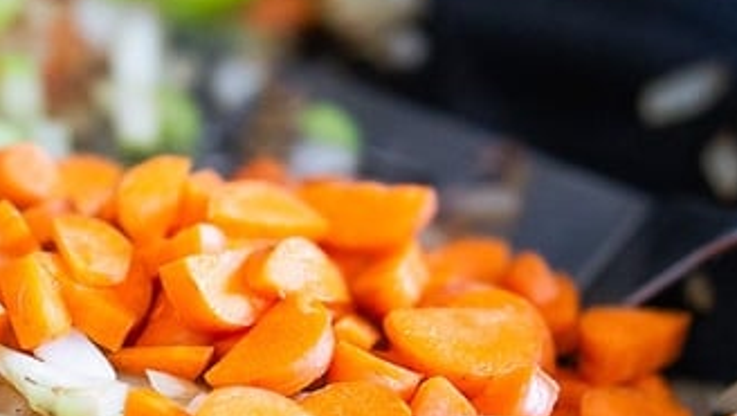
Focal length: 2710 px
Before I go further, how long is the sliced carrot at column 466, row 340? About 1.0 inches, I think.
